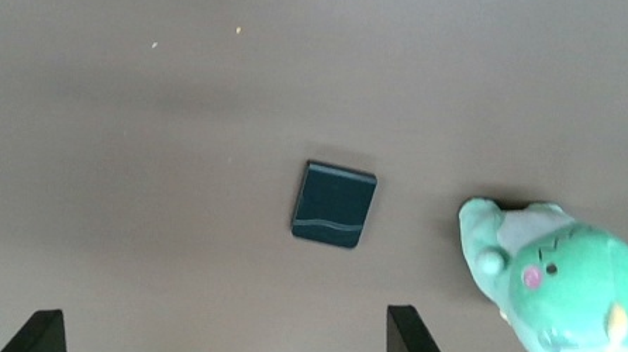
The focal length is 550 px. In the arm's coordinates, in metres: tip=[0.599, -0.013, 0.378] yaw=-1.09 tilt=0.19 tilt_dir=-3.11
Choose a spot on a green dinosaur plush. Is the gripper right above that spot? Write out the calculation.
Green dinosaur plush: pixel (570, 286)
Where the gripper would land: (279, 69)
Gap right in the picture ≈ 0.222 m
Gap up in the picture ≈ -0.129 m
Picture right, in the arm's axes = (cos(yaw), sin(yaw)) = (cos(-1.09), sin(-1.09)) = (0.462, -0.887)
Picture up, in the arm's axes = (-sin(yaw), cos(yaw)) = (0.887, 0.462)
Move = gap right · picture right + gap up · picture up = 0.222 · (0.462, -0.887) + (-0.129) · (0.887, 0.462) = (-0.012, -0.257) m
Target = tip + move = (0.599, -0.013) + (-0.012, -0.257) = (0.587, -0.270) m
Distance to move = √((-0.012)² + (-0.257)²) = 0.257 m
Lined up (within 0.02 m)? 0.257 ≥ 0.02, so no
